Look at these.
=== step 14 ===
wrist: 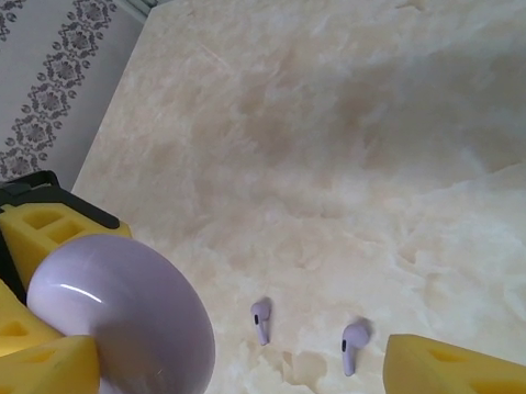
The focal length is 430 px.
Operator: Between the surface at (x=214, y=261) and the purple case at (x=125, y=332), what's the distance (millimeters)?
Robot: 327 mm
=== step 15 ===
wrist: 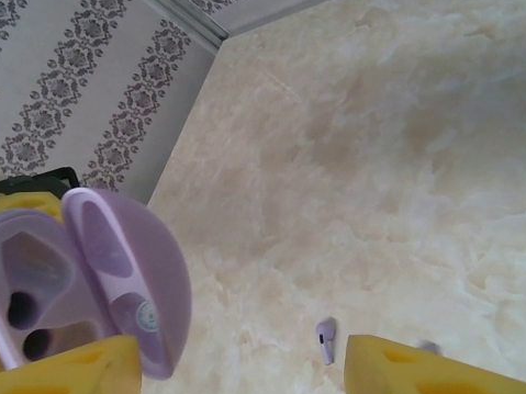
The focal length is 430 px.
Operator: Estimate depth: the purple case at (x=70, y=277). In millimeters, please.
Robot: 100 mm
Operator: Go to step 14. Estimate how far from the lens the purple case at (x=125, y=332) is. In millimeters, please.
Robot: 87 mm
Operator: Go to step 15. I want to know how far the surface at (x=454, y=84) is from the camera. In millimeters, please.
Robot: 378 mm
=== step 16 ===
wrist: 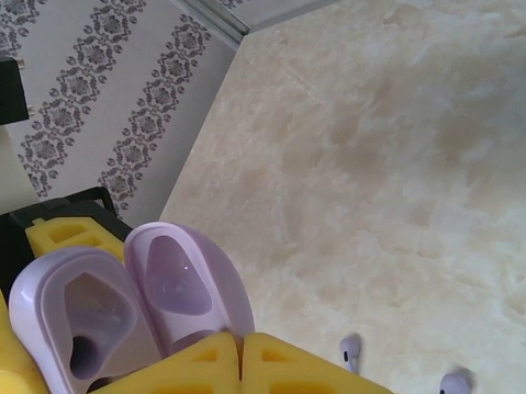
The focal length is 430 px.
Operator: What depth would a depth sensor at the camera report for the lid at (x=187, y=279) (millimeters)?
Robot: 103 mm
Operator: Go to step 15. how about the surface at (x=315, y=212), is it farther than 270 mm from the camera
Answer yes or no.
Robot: Yes
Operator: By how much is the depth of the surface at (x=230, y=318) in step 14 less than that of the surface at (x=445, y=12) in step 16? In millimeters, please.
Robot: 58 mm
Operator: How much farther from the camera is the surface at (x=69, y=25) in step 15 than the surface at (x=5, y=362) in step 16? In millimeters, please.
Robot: 619 mm
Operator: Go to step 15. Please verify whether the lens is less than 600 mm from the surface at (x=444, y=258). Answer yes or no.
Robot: Yes
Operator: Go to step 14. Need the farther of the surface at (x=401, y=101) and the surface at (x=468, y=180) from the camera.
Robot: The surface at (x=401, y=101)
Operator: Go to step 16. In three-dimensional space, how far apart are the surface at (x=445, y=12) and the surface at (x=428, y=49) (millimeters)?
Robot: 43 mm
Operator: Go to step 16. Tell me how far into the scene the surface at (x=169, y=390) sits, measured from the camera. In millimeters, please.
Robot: 70 mm
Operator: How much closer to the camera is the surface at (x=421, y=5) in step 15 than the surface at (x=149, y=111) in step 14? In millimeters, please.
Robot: 159 mm
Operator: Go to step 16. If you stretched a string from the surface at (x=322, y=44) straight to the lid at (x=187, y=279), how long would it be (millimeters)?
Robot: 531 mm
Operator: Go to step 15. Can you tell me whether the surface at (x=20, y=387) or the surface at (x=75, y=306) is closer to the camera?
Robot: The surface at (x=20, y=387)
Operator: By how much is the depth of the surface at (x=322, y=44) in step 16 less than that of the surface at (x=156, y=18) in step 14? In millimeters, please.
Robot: 142 mm
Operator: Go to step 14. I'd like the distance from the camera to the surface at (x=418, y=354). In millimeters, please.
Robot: 81 mm
